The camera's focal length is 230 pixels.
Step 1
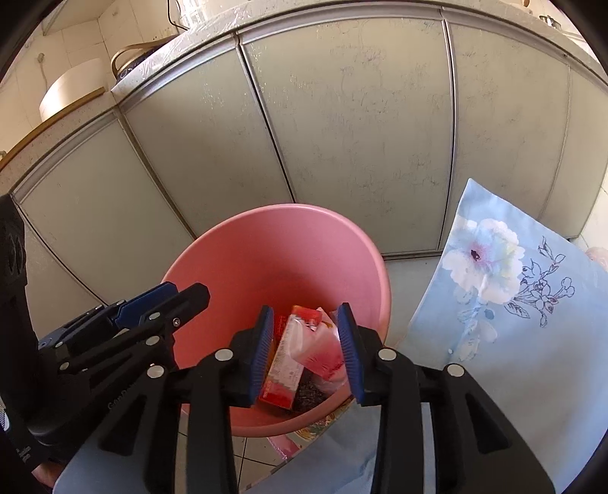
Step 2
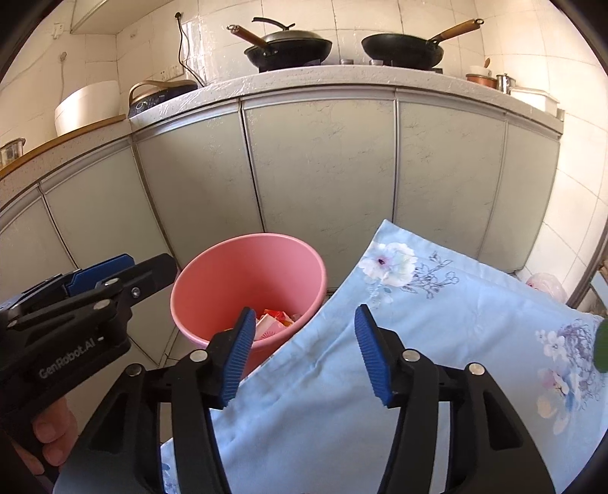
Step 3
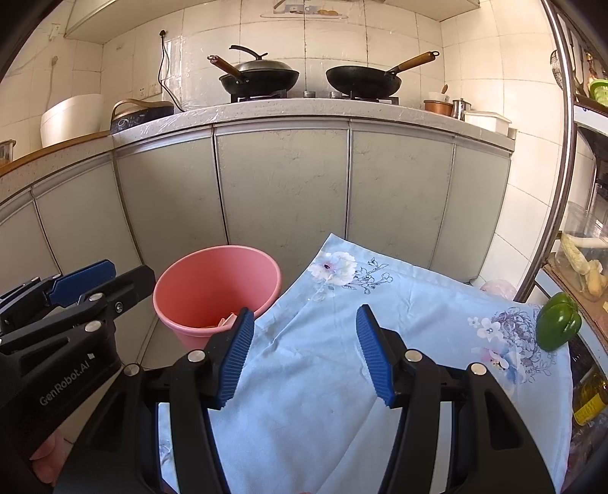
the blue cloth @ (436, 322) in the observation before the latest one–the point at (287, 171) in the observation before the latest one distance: 520 mm
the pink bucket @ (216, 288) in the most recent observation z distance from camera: 482 mm
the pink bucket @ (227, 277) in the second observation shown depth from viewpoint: 409 mm
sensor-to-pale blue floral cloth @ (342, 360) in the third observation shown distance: 251 mm
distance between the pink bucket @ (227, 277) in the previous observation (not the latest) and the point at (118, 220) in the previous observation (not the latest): 429 mm
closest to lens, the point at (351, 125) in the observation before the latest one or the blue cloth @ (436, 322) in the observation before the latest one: the blue cloth @ (436, 322) in the observation before the latest one
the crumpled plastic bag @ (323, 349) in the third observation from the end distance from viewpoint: 268 mm
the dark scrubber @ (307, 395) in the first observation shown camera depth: 253 mm
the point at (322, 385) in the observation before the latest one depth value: 191 mm
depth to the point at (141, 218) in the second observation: 616 mm
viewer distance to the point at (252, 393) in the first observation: 68 mm
